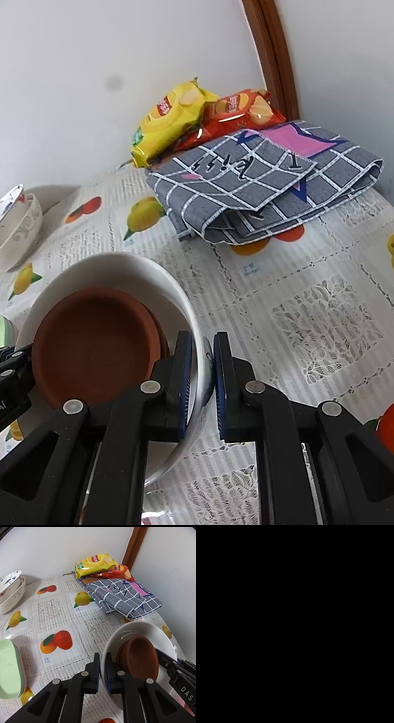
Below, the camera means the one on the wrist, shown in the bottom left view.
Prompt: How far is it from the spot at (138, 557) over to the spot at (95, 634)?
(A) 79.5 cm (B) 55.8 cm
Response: (B)

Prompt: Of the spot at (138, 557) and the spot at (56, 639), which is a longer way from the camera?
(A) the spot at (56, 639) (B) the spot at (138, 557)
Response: (B)

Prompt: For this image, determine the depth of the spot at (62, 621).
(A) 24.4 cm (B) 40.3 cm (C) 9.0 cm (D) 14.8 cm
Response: (A)

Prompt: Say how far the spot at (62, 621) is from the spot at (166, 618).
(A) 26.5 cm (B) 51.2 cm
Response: (B)

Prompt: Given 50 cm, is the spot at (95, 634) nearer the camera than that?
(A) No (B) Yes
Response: (B)

